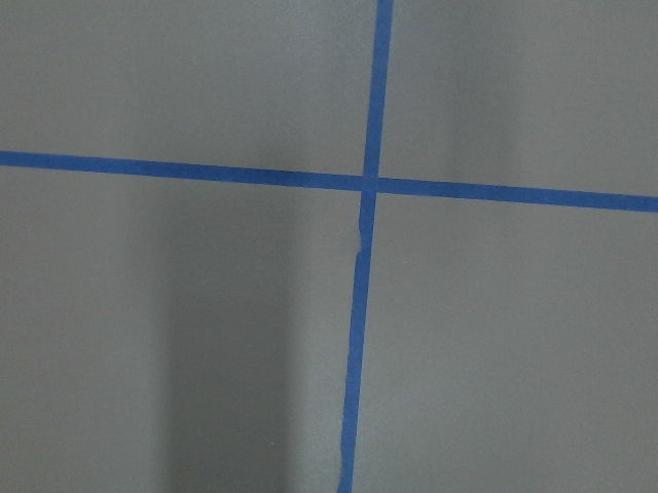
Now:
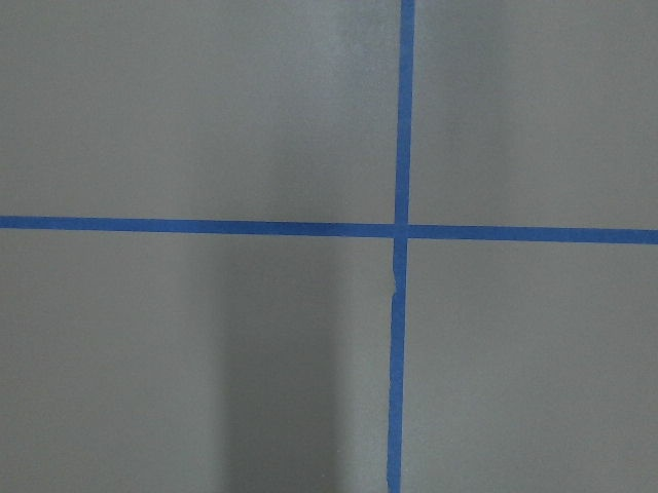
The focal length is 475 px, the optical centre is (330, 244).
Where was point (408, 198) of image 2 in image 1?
[380, 148]
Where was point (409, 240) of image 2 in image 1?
[378, 195]
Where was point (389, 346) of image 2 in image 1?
[350, 309]
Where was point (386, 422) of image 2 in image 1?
[342, 389]
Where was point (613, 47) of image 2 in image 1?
out of view
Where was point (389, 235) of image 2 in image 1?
[356, 188]
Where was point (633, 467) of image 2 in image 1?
[596, 443]
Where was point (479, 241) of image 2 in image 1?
[454, 200]
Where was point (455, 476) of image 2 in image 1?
[413, 446]
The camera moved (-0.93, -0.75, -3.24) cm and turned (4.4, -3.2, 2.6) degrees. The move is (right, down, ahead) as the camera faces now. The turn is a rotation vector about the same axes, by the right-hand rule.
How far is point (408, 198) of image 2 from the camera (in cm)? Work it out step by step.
In image 1: (380, 148)
Lens distortion: small
Without the rotation = (380, 148) rotated by (-4.4, 3.2, -2.6) degrees = (403, 182)
Shift in y = 182 − 198 = -16 px
Pixels from centre = 182 − 244 = -62 px
Depth = (focal length × move down − pixels from centre × move ahead) / shift = (475 × (-0.75) − (-62) × (-3.24)) / (-16) = (-356.25 − 200.88) / (-16) = -557.13 / (-16) = 34.8 cm
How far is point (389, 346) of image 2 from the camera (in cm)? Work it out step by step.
In image 1: (350, 309)
Lens distortion: small
Without the rotation = (350, 309) rotated by (-4.4, 3.2, -2.6) degrees = (381, 345)
Shift in x = 381 − 389 = -8 px, too small to triangulate
Depth by eye ≈ 34.2 cm
